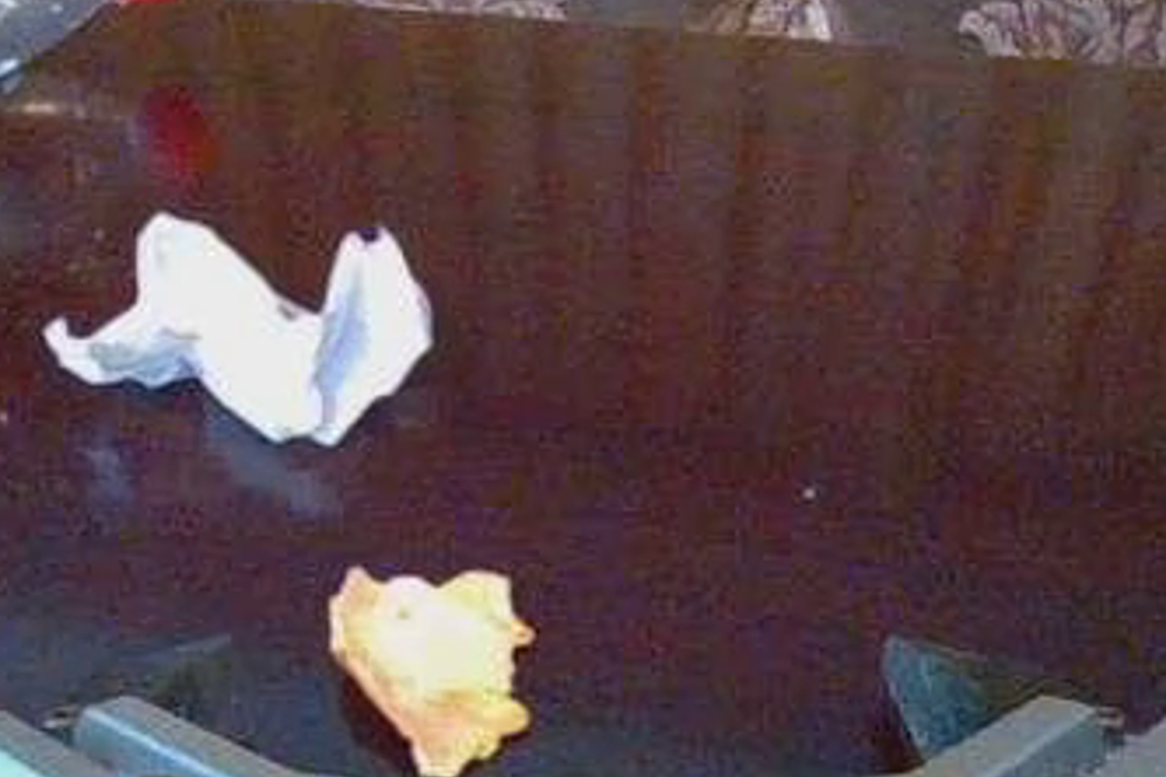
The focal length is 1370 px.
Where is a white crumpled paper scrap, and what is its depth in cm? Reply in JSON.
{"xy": [250, 337], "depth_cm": 27.8}
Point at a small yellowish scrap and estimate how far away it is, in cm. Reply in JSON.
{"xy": [432, 666], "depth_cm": 22.4}
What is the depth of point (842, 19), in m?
1.287
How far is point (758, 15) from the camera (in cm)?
135.2
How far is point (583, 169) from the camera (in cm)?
37.6
